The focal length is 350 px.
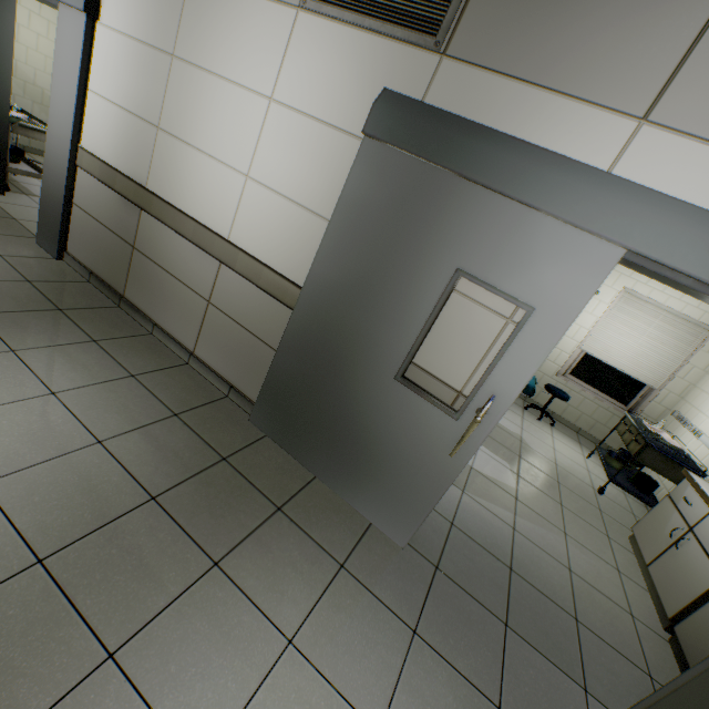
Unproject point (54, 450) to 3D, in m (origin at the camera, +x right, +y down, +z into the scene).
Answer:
(-1.61, 0.52, 1.91)

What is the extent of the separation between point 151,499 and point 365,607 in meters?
1.29

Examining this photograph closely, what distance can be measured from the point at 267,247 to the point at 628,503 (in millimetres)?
5417

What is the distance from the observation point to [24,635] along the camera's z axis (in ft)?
4.19

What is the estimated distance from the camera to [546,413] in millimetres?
6031

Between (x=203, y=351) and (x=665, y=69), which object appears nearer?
(x=665, y=69)

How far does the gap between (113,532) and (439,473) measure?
5.67 ft

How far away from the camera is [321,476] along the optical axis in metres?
2.55

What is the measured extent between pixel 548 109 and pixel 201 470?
2706 millimetres

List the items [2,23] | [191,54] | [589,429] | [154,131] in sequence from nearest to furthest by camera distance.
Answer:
[191,54] → [154,131] → [2,23] → [589,429]

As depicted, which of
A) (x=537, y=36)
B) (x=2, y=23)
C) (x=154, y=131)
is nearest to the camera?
(x=537, y=36)

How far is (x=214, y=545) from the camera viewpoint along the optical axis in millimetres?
1842

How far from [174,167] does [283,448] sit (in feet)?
7.71

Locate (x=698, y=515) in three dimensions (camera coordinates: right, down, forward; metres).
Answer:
(3.01, 1.41, 3.10)

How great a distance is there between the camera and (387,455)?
2285 mm

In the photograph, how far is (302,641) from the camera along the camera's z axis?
1.64m

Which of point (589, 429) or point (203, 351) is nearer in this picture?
point (203, 351)

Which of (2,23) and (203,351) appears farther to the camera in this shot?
(2,23)

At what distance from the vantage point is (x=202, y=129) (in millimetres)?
2609

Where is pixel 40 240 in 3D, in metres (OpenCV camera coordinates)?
(-3.26, -1.18, 3.68)

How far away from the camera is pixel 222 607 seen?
63.7 inches

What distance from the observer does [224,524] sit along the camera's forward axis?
1.96m

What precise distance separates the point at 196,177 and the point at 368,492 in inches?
104
